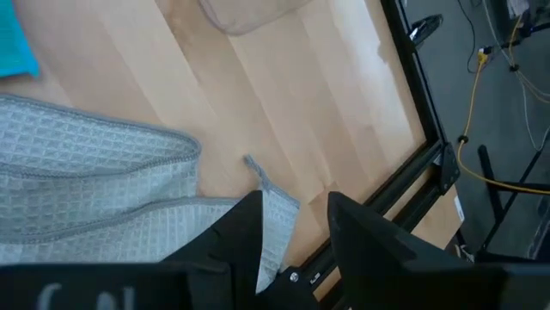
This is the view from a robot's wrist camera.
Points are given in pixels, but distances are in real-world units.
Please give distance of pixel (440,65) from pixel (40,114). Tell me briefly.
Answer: About 238.9 cm.
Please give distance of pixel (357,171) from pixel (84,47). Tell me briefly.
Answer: About 30.6 cm.
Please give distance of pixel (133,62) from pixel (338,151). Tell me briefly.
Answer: About 23.4 cm.
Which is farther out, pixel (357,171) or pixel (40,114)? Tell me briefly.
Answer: Probably pixel (357,171).
